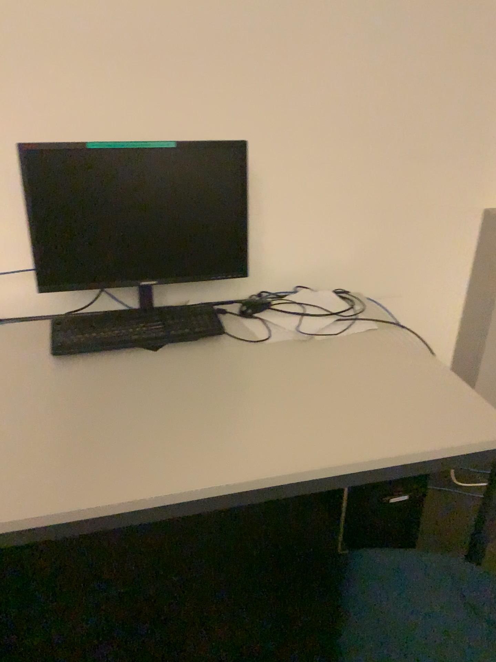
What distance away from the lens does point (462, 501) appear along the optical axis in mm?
1970

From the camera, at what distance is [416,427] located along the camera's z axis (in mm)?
1169

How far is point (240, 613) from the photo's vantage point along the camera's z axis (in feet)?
5.14

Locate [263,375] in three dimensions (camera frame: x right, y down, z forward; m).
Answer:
(0.04, 0.13, 1.35)

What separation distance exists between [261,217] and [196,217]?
375mm

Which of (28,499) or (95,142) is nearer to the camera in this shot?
(28,499)

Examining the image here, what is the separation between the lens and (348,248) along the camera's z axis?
1.90m

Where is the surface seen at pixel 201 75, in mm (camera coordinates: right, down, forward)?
(-127, -696, 1537)

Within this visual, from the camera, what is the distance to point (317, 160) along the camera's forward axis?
1.73 meters

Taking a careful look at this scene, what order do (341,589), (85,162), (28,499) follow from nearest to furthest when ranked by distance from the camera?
(28,499) → (341,589) → (85,162)

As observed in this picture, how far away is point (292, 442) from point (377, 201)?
104 cm

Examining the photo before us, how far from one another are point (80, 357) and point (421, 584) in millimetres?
936

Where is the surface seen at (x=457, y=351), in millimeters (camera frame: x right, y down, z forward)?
(828, 110, 2162)

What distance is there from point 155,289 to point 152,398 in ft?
1.97

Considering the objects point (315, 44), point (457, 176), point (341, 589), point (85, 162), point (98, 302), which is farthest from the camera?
point (457, 176)

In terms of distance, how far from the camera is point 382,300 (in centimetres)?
203

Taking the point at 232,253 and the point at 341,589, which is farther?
the point at 232,253

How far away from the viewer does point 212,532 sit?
1812 millimetres

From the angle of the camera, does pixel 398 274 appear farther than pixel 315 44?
Yes

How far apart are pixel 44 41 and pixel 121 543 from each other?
4.86 ft

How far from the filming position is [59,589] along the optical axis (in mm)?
1621

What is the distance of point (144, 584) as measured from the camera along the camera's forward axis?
1.65 m

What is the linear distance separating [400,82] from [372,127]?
0.49ft
